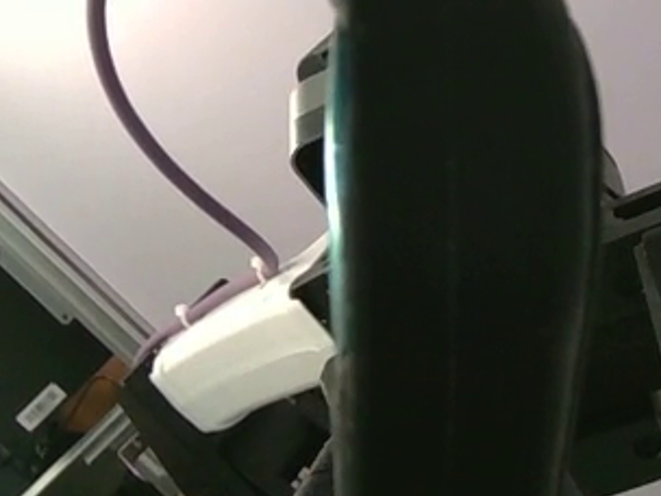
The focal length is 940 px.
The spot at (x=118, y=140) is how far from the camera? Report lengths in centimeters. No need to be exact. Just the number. 86
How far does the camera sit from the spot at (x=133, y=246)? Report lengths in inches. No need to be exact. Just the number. 36
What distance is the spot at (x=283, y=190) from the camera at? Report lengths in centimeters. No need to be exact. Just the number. 84
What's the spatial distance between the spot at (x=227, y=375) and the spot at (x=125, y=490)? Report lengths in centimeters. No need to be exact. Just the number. 77
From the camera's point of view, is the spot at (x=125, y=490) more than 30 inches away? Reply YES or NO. YES
